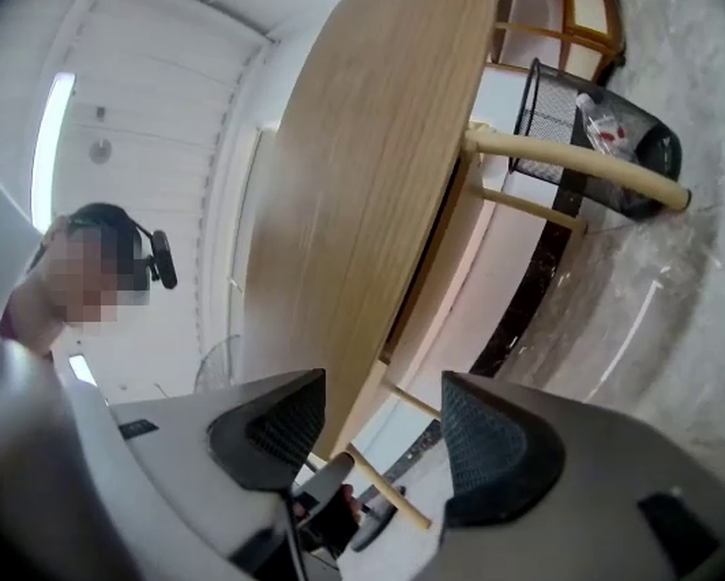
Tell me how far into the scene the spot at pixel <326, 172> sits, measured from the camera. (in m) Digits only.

0.110

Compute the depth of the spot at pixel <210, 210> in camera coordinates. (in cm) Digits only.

183.0

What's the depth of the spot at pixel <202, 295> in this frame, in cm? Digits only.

221.0

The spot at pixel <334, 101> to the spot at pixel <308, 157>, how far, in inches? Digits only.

1.5

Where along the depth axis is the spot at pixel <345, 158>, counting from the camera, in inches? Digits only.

4.1

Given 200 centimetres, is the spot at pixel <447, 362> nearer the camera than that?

yes

